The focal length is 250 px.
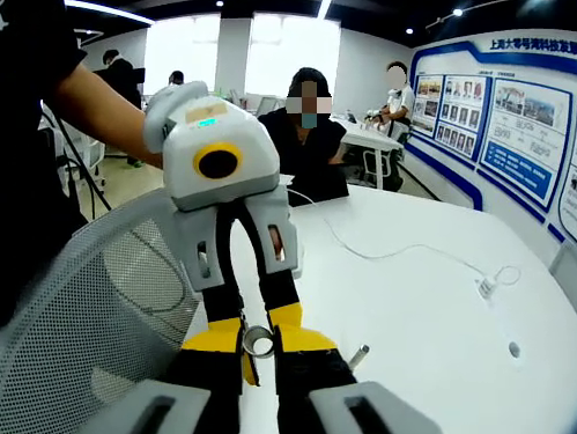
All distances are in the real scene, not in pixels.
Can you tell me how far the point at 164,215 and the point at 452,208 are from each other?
1000 mm

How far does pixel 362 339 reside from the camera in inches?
12.35

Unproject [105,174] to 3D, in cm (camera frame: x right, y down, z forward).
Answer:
(-241.1, -56.8, 255.0)

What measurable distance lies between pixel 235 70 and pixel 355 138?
322.4cm

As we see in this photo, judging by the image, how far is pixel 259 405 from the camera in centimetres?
21.3

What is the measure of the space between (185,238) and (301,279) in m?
0.288

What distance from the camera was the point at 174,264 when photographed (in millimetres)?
333

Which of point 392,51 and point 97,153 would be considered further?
point 392,51

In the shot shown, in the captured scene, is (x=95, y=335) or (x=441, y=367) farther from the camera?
(x=441, y=367)

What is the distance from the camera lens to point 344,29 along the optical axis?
137.80 inches

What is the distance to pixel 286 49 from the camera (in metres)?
3.765

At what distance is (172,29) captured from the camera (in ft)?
11.513

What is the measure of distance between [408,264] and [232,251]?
376 millimetres

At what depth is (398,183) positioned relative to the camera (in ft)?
8.667

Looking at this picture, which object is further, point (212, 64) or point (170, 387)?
point (212, 64)

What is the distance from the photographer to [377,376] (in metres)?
0.259

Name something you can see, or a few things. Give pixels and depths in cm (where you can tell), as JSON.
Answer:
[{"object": "small metal pin", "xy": [359, 355], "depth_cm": 24.2}, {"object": "spring", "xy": [246, 338]}]

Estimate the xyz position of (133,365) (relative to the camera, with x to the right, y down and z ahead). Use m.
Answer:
(-0.204, 0.207, 0.238)
